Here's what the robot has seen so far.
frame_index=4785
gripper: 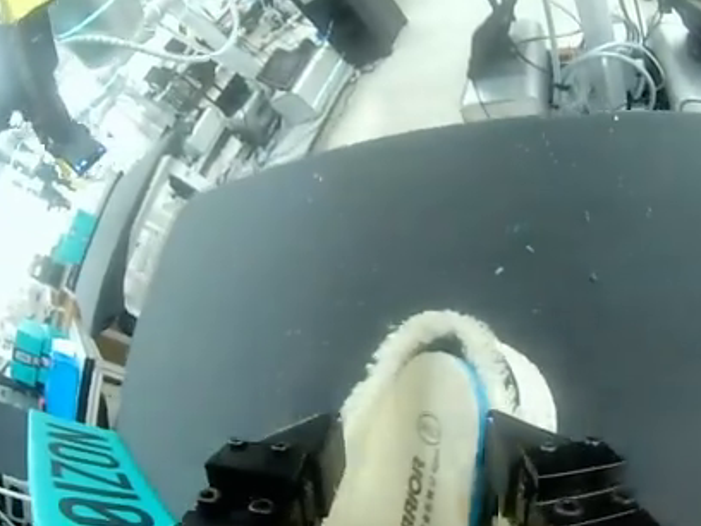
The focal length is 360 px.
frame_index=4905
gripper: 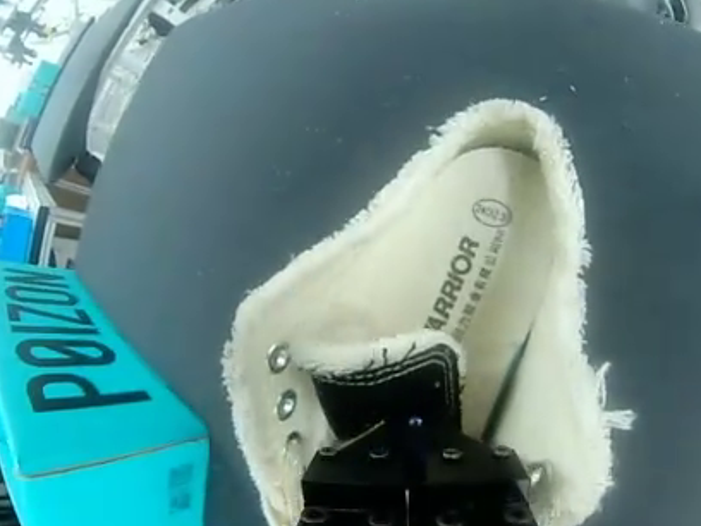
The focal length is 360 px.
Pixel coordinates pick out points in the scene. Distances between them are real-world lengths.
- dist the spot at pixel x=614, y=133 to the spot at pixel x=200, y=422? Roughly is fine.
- 13 inches.
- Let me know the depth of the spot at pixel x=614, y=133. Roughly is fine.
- 6 inches.
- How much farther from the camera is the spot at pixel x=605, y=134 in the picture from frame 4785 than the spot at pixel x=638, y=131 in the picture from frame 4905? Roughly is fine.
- 1 inch.
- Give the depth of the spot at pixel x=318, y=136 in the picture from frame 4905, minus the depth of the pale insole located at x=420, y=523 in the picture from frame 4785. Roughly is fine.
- 5 inches.
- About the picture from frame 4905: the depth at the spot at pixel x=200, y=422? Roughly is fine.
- 9 inches.
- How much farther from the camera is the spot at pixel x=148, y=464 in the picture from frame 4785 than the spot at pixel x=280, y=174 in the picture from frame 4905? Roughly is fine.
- 4 inches.
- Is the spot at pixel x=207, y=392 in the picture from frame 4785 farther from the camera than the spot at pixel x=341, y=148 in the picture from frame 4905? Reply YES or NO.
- YES.
